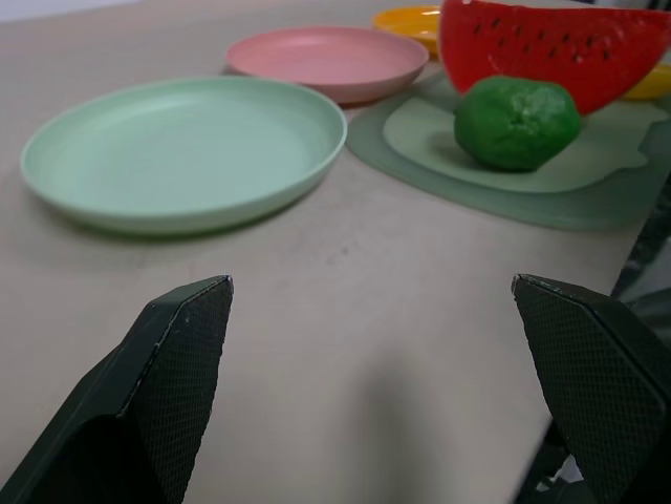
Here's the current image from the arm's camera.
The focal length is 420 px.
Would turning the camera left swing it away from or toward the watermelon wedge? Return JSON.
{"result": "away from"}

Is less or more of the green fruit near <514, 123> found on the photo's left half than on its right half? Return JSON.
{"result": "less"}

